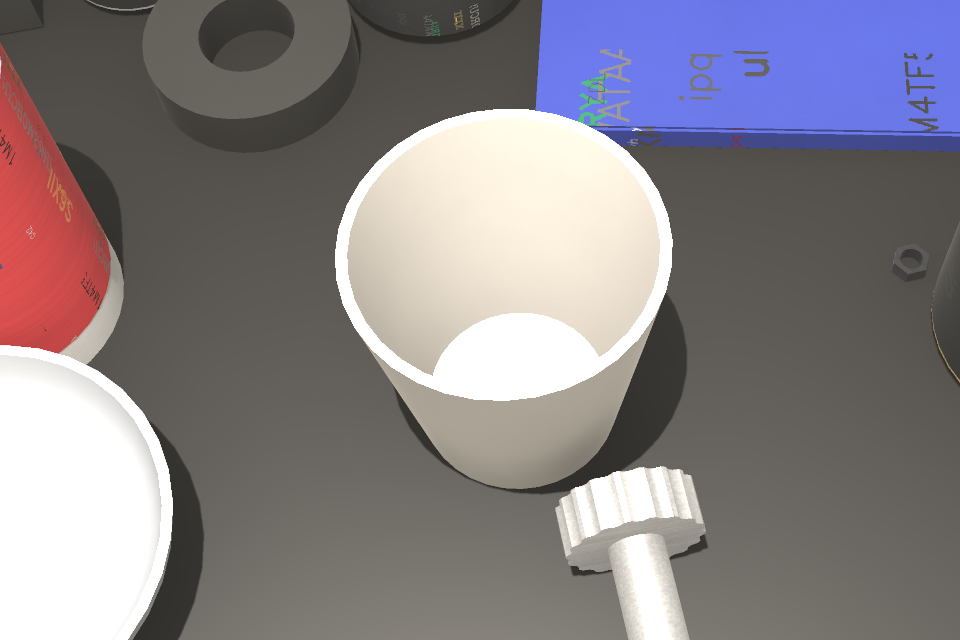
1. please estimate depth for the cup near (507,286)
The picture puts the cup near (507,286) at a depth of 45.5 centimeters.
2. please estimate depth for the nut near (914,254)
The picture puts the nut near (914,254) at a depth of 46.8 centimeters.
3. please estimate depth for pixel (560,66)
The picture puts pixel (560,66) at a depth of 50.1 centimeters.
4. please estimate depth for pixel (807,0)
The picture puts pixel (807,0) at a depth of 50.7 centimeters.
